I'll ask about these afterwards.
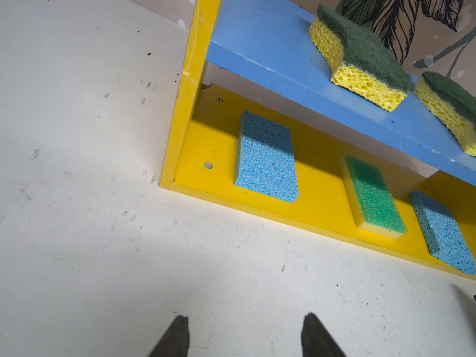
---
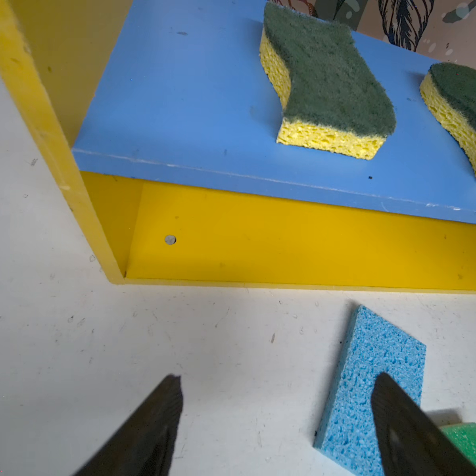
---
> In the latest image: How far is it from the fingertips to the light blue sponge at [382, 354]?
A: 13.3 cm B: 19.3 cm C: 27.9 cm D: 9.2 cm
B: 19.3 cm
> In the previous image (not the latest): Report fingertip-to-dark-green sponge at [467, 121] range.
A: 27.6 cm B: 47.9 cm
A: 27.6 cm
